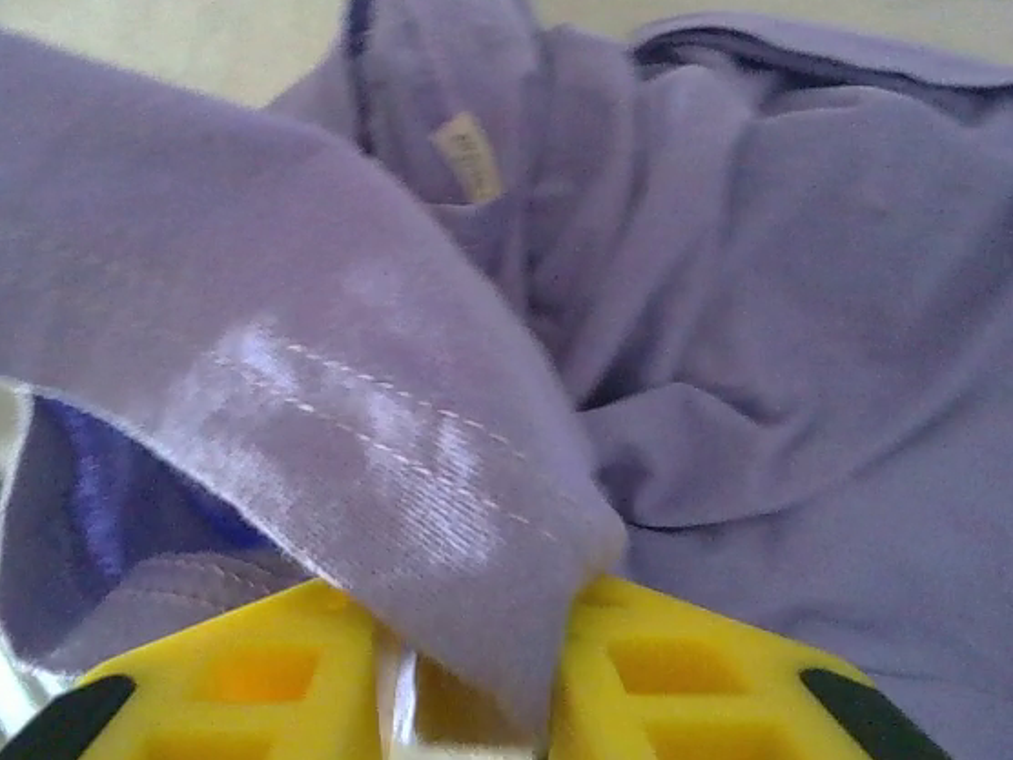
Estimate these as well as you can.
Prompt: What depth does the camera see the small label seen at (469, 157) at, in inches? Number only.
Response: 10

